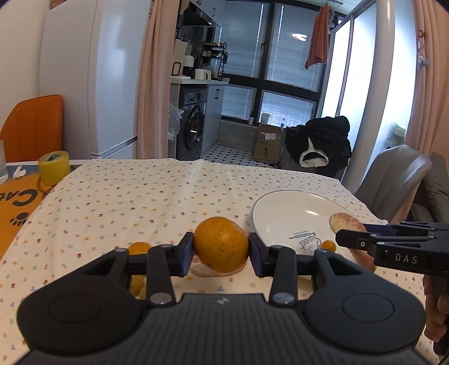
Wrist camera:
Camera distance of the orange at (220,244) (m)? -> ~0.128 m
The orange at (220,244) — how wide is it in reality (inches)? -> ~1.4 in
